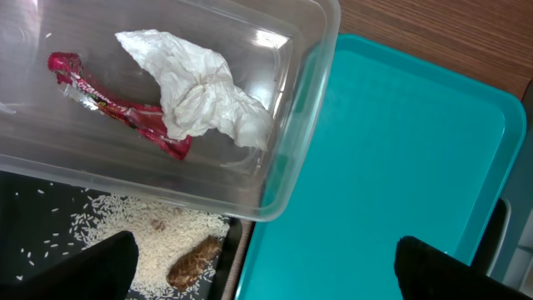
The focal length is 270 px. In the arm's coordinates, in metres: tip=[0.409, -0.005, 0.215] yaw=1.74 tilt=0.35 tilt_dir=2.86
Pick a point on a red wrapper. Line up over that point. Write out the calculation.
Red wrapper: at (141, 116)
Going straight down, the gripper lands at: (236, 153)
Error right in the image: about -0.090 m
Error up in the image: about 0.041 m
Image right, in the arm's axes = (cos(yaw), sin(yaw)) = (cos(1.74), sin(1.74)) = (-0.168, 0.986)
Image up, in the arm's axes = (-sin(yaw), cos(yaw)) = (-0.986, -0.168)
Move = error right * image right + error up * image up = -0.090 * (-0.168, 0.986) + 0.041 * (-0.986, -0.168) = (-0.025, -0.096) m
Goal = tip + move = (0.409, -0.005) + (-0.025, -0.096) = (0.384, -0.101) m
Length of the move = sqrt((-0.025)^2 + (-0.096)^2) = 0.099 m
Lined up before the move (within 0.02 m)? 0.099 >= 0.02, so no
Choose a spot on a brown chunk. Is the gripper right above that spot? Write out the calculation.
Brown chunk: at (186, 271)
Going straight down, the gripper lands at: (236, 153)
Error right in the image: about -0.057 m
Error up in the image: about -0.131 m
Image right, in the arm's axes = (cos(yaw), sin(yaw)) = (cos(1.74), sin(1.74)) = (-0.168, 0.986)
Image up, in the arm's axes = (-sin(yaw), cos(yaw)) = (-0.986, -0.168)
Move = error right * image right + error up * image up = -0.057 * (-0.168, 0.986) + (-0.131) * (-0.986, -0.168) = (0.139, -0.034) m
Goal = tip + move = (0.409, -0.005) + (0.139, -0.034) = (0.548, -0.039) m
Length of the move = sqrt(0.139^2 + (-0.034)^2) = 0.143 m
Lined up (within 0.02 m)? 0.143 >= 0.02, so no
